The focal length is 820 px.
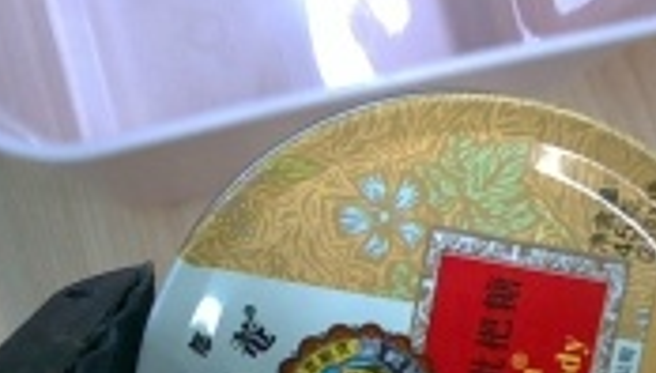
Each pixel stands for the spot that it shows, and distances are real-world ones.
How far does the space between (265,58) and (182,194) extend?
5.2cm

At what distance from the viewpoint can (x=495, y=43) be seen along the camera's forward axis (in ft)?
0.93

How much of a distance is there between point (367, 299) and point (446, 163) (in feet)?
0.05

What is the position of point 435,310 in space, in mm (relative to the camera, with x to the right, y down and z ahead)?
(11, 12, 80)

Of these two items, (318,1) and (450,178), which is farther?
(318,1)

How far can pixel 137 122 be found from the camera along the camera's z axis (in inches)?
10.56

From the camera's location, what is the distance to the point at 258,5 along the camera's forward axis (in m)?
0.28

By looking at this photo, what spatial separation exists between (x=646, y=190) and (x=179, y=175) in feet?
0.66

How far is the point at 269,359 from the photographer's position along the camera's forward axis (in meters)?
0.08

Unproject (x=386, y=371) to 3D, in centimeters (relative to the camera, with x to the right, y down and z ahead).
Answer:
(0.6, 1.9, 8.1)

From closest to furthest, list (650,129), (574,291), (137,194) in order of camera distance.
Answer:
(574,291), (137,194), (650,129)

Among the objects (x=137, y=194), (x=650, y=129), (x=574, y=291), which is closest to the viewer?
(x=574, y=291)

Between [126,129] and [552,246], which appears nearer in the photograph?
[552,246]

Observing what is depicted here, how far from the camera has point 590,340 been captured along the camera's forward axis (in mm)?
80

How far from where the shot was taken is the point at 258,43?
0.28 meters

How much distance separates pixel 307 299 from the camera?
0.08 m

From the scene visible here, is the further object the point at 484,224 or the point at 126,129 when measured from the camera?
the point at 126,129

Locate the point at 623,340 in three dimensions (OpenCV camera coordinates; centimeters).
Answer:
(3.0, 1.5, 8.0)

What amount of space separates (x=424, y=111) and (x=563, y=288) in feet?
0.07

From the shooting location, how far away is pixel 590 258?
0.08 metres

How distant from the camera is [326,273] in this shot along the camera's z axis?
81mm
